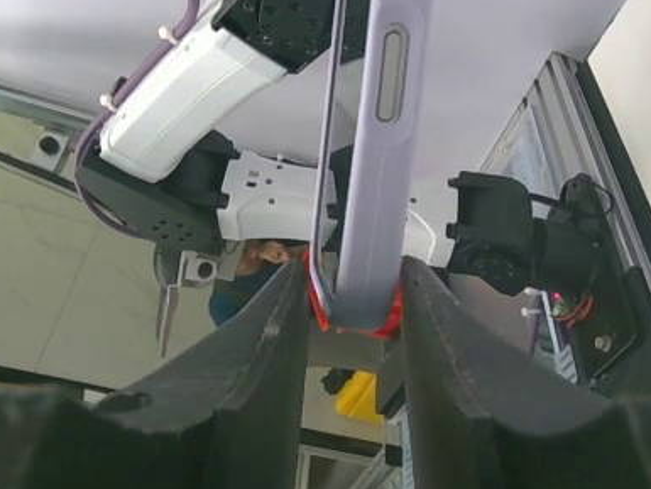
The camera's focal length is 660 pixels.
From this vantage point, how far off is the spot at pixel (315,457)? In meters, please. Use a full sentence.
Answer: The spot at pixel (315,457) sits 2.907 meters from the camera.
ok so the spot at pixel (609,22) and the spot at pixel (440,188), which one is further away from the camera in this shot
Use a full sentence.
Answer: Of the spot at pixel (609,22) and the spot at pixel (440,188), the one with the larger depth is the spot at pixel (609,22).
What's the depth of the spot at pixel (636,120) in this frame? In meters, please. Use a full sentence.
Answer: Along the camera's viewing axis, the spot at pixel (636,120) is 0.584 meters out.
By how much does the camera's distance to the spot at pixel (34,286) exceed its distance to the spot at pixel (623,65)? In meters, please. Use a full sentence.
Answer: The distance from the camera to the spot at pixel (34,286) minus the distance to the spot at pixel (623,65) comes out to 2.278 meters.
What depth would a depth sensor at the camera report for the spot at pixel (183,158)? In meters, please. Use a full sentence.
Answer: The spot at pixel (183,158) lies at roughly 0.529 meters from the camera.
